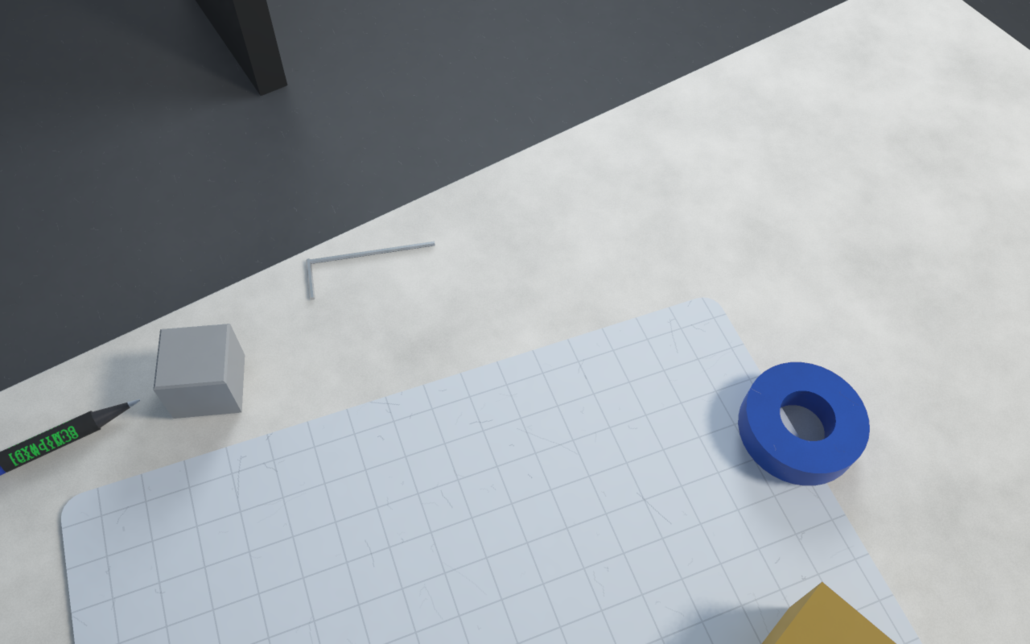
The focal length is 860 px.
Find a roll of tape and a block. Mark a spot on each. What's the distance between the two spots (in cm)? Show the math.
Roll of tape: pixel (787, 447), depth: about 48.0 cm
Block: pixel (199, 371), depth: about 47.3 cm
Gap across the image: about 33.0 cm
Depth gap = 48.0 - 47.3 = 0.7 cm
Total distance = sqrt(gap across the image^2 + depth gap^2) = sqrt(33.0^2 + 0.7^2) = 33.0 cm
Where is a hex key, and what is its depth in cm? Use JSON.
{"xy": [356, 255], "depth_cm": 56.3}
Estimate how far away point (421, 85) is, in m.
1.822
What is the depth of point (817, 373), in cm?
50.6
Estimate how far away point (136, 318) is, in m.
1.496
